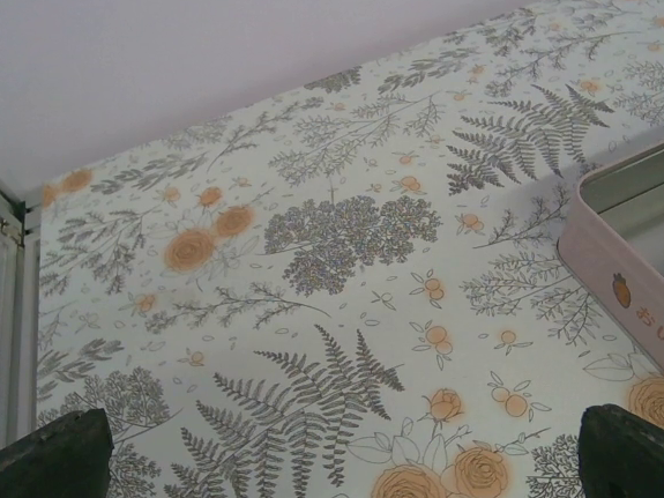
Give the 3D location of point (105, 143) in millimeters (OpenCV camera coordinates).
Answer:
(-217, -101, 479)

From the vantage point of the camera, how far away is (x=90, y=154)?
0.482 m

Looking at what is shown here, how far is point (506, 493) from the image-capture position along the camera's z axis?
25.0cm

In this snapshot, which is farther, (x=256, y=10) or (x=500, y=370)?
(x=256, y=10)

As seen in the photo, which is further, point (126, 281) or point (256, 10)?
point (256, 10)

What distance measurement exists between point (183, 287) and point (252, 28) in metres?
0.242

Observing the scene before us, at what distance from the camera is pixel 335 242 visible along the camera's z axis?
0.365m

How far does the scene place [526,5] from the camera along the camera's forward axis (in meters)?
0.510

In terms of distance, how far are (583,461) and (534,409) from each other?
19.6cm

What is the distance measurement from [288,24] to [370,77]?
0.089 meters

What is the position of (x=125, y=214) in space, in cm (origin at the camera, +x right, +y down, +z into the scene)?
(-17.4, -2.9, 42.1)

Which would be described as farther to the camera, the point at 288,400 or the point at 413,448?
the point at 288,400

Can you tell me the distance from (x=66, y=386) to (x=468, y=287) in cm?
27.4

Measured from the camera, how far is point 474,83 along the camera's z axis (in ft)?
1.465

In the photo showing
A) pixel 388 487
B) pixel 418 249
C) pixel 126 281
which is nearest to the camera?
pixel 388 487

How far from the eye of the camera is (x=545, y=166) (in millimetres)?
375

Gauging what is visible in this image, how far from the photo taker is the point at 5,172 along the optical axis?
46.6 cm

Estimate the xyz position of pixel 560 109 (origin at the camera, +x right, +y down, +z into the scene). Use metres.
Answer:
(0.188, -0.115, 0.409)

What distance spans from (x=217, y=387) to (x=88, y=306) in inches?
5.13

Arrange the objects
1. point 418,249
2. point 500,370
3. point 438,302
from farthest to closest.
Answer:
point 418,249, point 438,302, point 500,370

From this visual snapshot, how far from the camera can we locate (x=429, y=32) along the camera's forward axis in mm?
508

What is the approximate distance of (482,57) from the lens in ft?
1.533

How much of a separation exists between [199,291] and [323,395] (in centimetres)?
12.4
